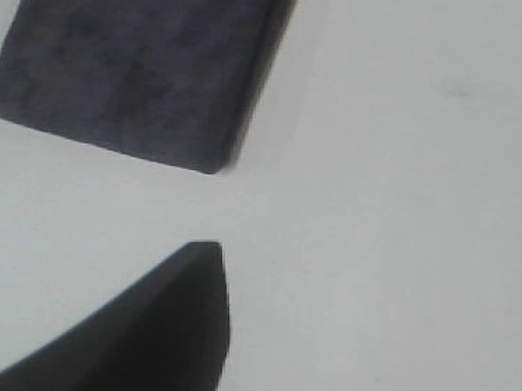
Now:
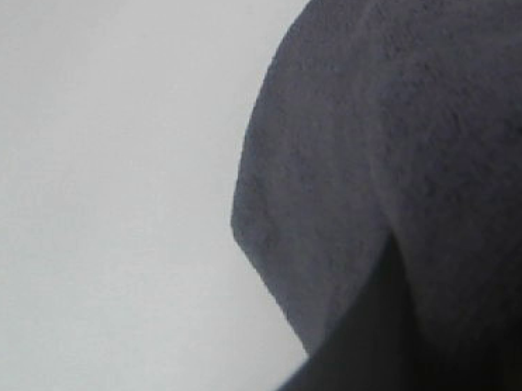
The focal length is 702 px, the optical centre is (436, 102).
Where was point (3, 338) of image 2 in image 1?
[58, 174]
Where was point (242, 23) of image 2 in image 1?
out of view
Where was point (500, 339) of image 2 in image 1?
on the gripper
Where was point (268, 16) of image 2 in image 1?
out of view
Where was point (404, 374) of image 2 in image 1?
on the gripper
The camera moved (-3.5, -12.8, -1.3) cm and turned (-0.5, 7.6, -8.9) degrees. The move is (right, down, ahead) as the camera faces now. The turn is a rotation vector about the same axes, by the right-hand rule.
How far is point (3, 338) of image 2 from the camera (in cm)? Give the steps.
Match in image 1: (58, 174)
Lens distortion: too large to triangulate
Depth by eye ≈ 38.5 cm
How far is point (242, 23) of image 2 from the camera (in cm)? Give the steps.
Match in image 1: out of view, so can't triangulate
Depth by eye ≈ 43.8 cm
